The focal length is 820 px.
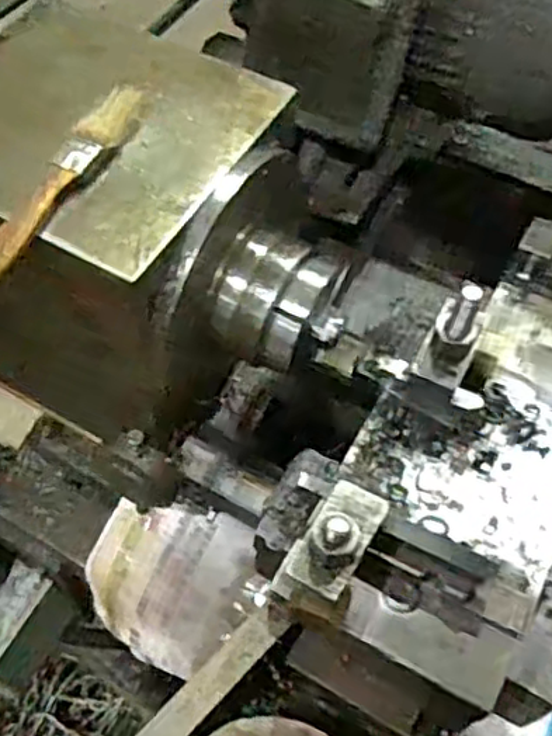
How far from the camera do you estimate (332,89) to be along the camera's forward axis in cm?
63.3

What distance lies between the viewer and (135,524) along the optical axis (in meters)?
0.598

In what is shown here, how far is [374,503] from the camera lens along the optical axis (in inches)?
14.98

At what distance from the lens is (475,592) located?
15.73 inches

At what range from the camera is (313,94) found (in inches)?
25.27

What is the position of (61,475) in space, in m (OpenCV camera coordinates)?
(-0.173, 0.087, 0.645)

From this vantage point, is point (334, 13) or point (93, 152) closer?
point (93, 152)

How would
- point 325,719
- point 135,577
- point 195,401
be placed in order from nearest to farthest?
1. point 325,719
2. point 195,401
3. point 135,577

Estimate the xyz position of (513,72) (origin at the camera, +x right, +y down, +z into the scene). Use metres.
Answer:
(0.168, -0.212, 0.614)

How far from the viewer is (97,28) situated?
47.6cm

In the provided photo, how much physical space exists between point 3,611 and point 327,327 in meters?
0.377

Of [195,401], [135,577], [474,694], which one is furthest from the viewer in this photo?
[135,577]

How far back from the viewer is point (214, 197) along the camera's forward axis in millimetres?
401

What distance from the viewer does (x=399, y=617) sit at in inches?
15.38

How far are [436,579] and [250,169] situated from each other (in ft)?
0.717

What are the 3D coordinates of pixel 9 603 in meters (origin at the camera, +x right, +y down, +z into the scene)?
(-0.216, 0.190, 0.643)

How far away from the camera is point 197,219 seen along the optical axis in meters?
0.399

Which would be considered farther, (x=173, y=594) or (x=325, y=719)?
(x=173, y=594)

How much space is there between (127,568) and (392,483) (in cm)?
25.5

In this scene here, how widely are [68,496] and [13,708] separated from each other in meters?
0.702

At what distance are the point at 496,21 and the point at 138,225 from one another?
354 mm

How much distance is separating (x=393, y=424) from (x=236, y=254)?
0.123 meters

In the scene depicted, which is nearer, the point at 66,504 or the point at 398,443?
the point at 398,443
